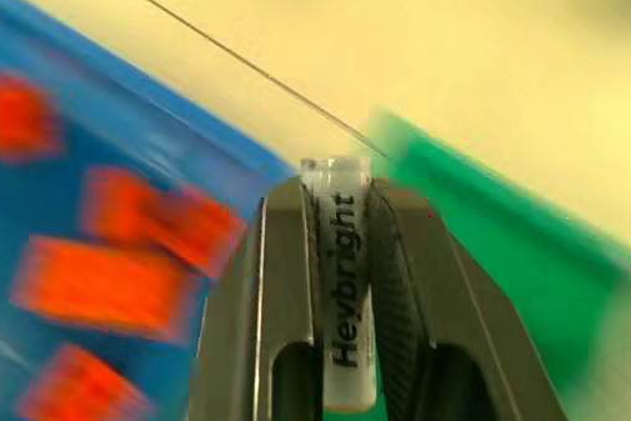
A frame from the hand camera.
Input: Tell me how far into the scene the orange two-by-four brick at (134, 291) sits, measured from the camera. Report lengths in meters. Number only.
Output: 0.208
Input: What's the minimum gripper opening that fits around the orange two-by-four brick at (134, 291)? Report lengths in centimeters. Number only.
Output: 3.3
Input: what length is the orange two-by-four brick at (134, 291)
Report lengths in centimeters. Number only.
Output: 7.6
